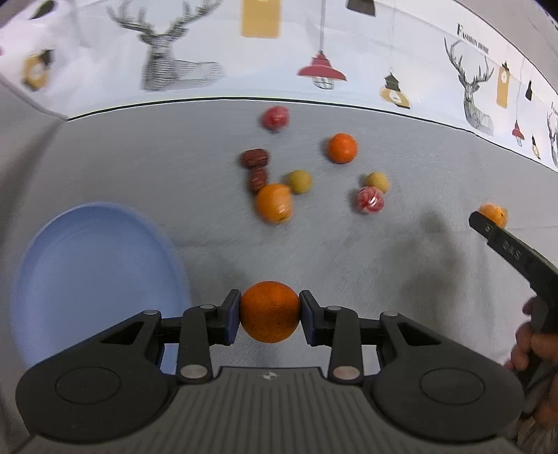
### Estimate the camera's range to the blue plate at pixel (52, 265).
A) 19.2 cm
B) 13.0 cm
A)

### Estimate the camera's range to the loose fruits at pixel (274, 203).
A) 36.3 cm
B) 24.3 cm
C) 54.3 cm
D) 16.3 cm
B)

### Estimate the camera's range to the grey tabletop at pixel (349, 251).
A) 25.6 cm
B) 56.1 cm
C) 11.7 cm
A)

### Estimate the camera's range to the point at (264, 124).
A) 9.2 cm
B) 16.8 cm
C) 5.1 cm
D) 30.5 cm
D)

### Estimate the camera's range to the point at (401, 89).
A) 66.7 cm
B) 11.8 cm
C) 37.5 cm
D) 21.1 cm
C)

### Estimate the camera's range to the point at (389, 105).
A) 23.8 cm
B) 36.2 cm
B)

